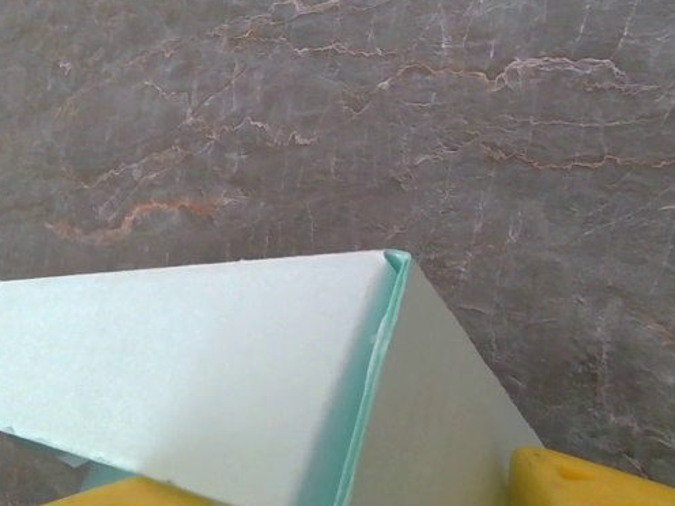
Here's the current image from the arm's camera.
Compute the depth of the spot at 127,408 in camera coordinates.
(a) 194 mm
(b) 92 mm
b
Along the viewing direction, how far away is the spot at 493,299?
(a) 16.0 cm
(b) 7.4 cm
a
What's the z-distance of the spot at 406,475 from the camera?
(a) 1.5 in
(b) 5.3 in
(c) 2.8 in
c
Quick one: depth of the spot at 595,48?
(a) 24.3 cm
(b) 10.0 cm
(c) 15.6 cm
c
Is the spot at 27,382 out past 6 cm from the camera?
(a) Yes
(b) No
a
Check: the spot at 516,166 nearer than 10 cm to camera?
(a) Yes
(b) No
b
